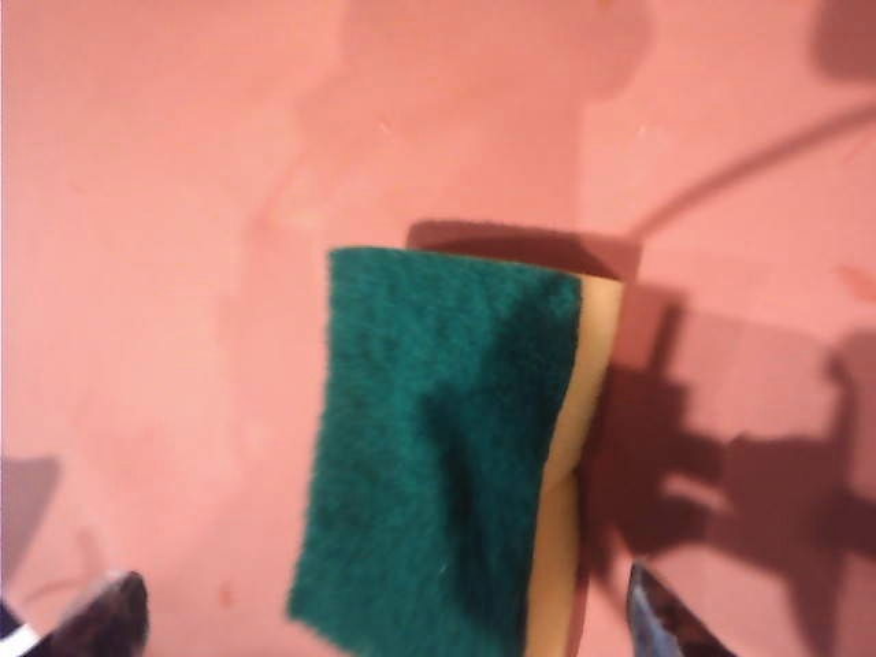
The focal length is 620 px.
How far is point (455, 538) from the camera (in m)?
0.147
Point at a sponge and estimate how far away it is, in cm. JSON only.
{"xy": [455, 348], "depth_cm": 14.6}
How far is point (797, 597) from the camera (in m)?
0.130
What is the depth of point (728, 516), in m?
0.138
